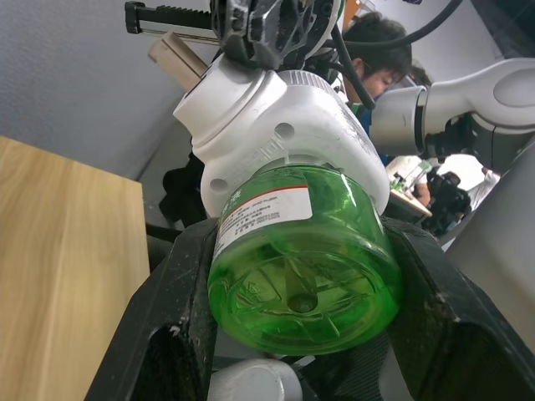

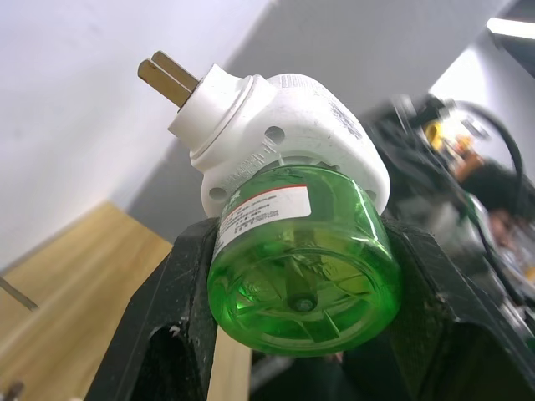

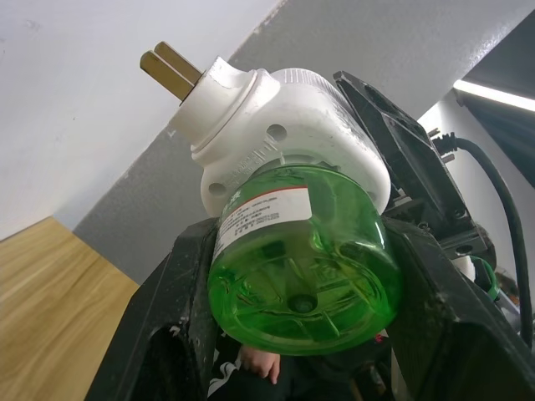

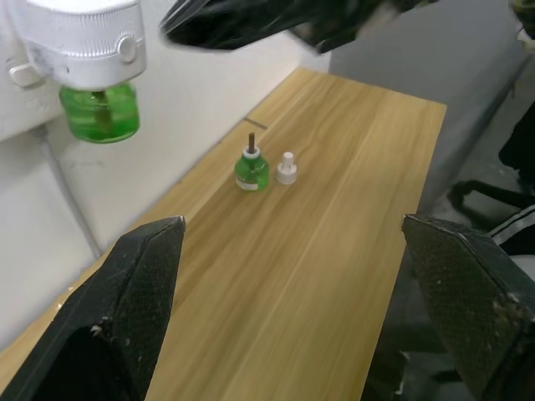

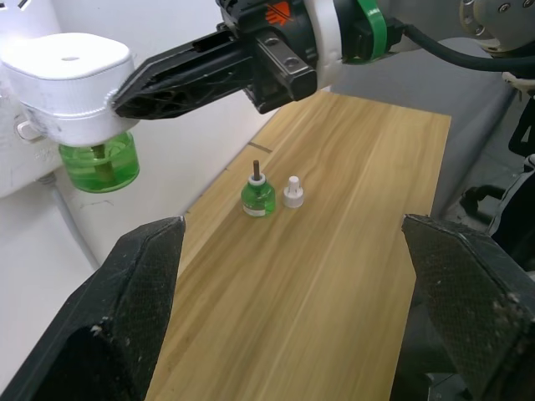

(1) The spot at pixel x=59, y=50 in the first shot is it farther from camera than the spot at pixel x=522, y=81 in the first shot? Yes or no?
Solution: yes
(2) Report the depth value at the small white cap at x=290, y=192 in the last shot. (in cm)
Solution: Depth: 43.0 centimeters.
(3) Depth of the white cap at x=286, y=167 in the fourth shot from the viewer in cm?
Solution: About 42.3 centimeters from the camera.
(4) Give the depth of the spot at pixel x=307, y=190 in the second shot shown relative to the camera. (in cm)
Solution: Somewhere near 7.4 centimeters.
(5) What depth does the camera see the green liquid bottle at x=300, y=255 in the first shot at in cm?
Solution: I'd estimate 6.5 centimeters.
